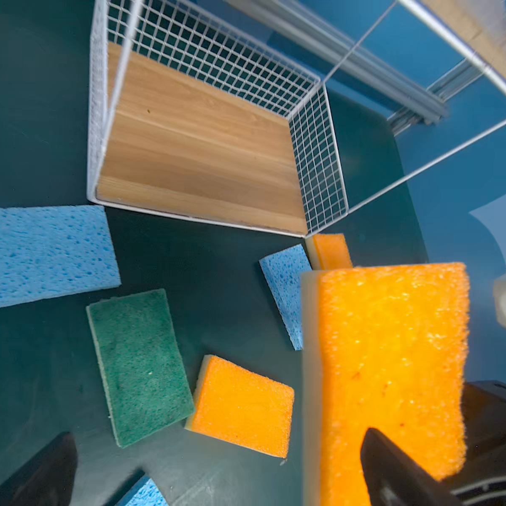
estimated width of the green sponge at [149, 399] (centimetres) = 6.8
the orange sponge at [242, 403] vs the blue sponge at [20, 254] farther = orange sponge
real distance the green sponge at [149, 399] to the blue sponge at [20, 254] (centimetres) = 15.3
